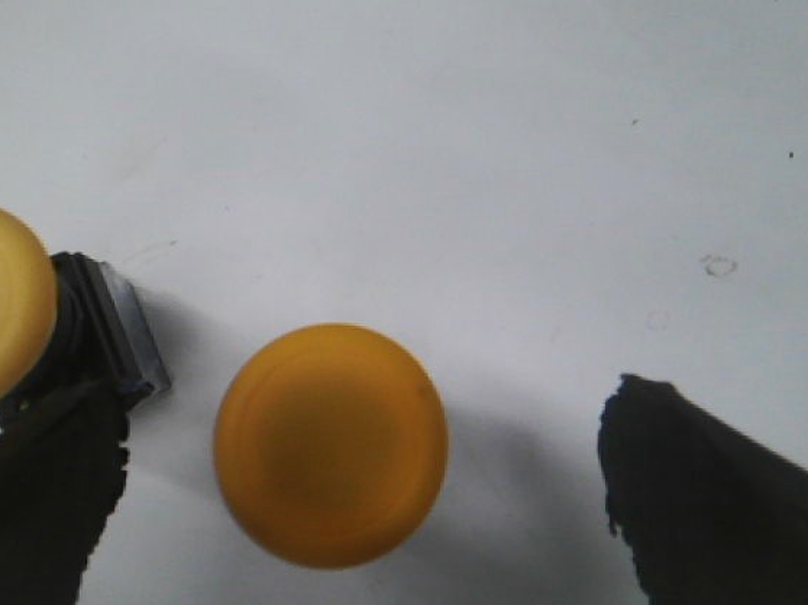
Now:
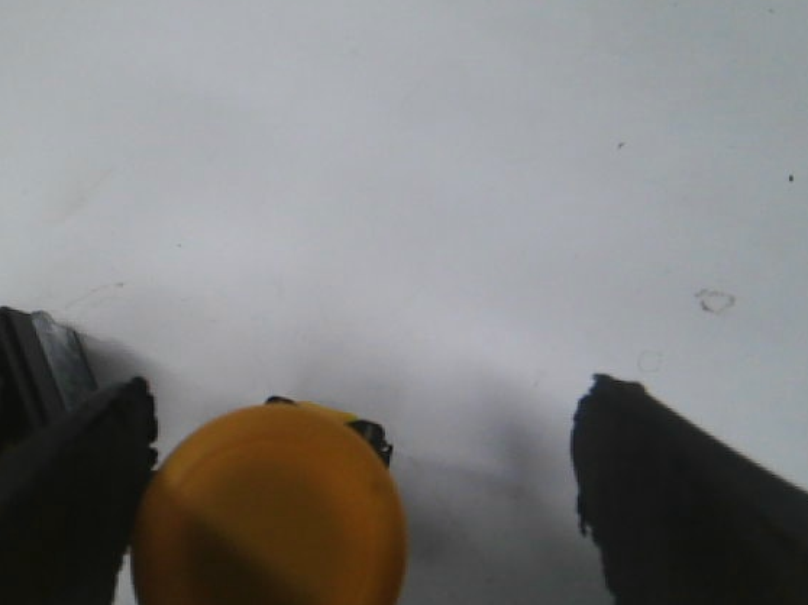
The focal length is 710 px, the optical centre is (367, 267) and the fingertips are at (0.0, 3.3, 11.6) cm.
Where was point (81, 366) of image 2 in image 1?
[138, 315]
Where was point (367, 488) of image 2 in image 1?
[415, 392]
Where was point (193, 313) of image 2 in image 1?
[238, 270]
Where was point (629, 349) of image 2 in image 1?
[637, 311]
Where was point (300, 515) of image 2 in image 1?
[356, 414]
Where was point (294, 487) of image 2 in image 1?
[351, 390]
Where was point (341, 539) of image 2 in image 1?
[392, 434]
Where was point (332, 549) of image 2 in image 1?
[385, 443]
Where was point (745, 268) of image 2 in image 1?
[747, 237]
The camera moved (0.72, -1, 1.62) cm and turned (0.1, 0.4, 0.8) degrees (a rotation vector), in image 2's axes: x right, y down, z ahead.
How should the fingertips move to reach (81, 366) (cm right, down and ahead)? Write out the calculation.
Match in image 1: (138, 315)
Lens distortion: small
With the camera's turn undone = (138, 315) rotated by (-0.1, -0.4, -0.8) degrees = (133, 320)
Shift in x = 133 − 81 = 52 px
Pixels from centre = 133 − 367 = -234 px
Depth = (focal length × move right − pixels from centre × move ahead) / shift = (710 × 0.72 − (-234) × 1.62) / 52 = (511.2 − (-379.08)) / 52 = 890.28 / 52 = 17.1 cm
Right of the camera = (x − centre x) × depth / focal length = (81 − 367) × 17.1 / 710 = -6.9 cm
Down from the camera = (y − centre y) × depth / focal length = (366 − 267) × 17.1 / 710 = 2.4 cm
Offset = (right, down, depth) − fingertips = (-6.9, 2.4, 17.1) − (0.0, 3.3, 11.6) = (-6.9, -0.9, 5.5) cm
Between the fingers? no
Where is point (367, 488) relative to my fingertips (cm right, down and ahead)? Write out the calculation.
Match in image 1: (415, 392)
Lens distortion: small
With the camera's turn undone = (415, 392) rotated by (-0.1, -0.4, -0.8) degrees = (412, 393)
Shift in y = 393 − 488 = -95 px
Pixels from centre = 393 − 267 = 126 px
Depth = (focal length × move down − pixels from centre × move ahead) / shift = (710 × (-1) − 126 × 1.62) / (-95) = (-710 − 204.12) / (-95) = -914.12 / (-95) = 9.6 cm
Right of the camera = (x − centre x) × depth / focal length = (367 − 367) × 9.6 / 710 = 0.0 cm
Down from the camera = (y − centre y) × depth / focal length = (488 − 267) × 9.6 / 710 = 3.0 cm
Offset = (right, down, depth) − fingertips = (0.0, 3.0, 9.6) − (0.0, 3.3, 11.6) = (0.0, -0.3, -2.0) cm
Between the fingers? maybe
